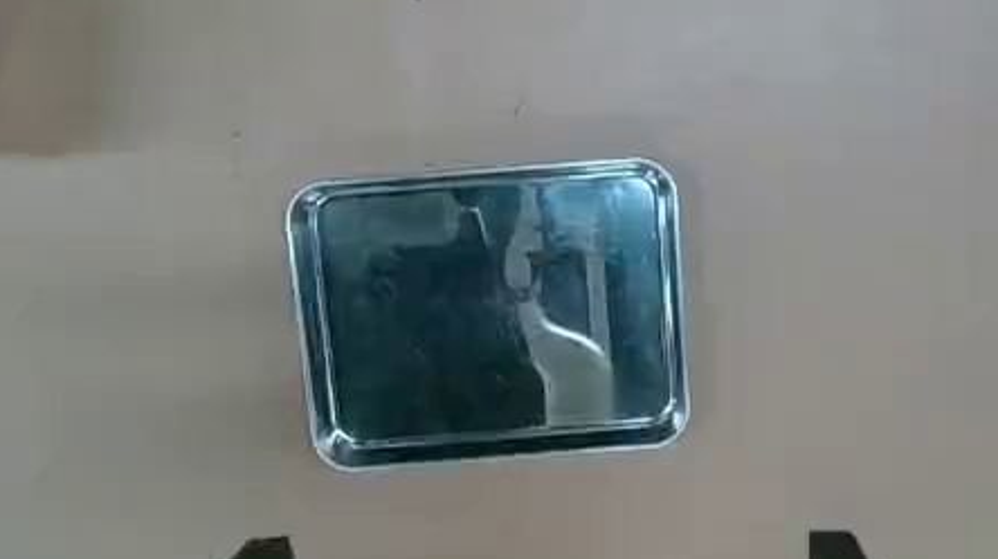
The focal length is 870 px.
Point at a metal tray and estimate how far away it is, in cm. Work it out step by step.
Pixel: (493, 310)
Endpoints: (300, 328), (681, 299)
Span in pixels = sqrt((681 - 300)**2 + (328 - 299)**2) = 382 px
Physical span ~ 26.8 cm
Depth = focal length * physical span / span in pixels = 870 * 26.8 / 382 = 61.0 cm
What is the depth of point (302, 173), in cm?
60.2
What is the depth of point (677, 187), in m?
0.61
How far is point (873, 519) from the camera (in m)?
0.64
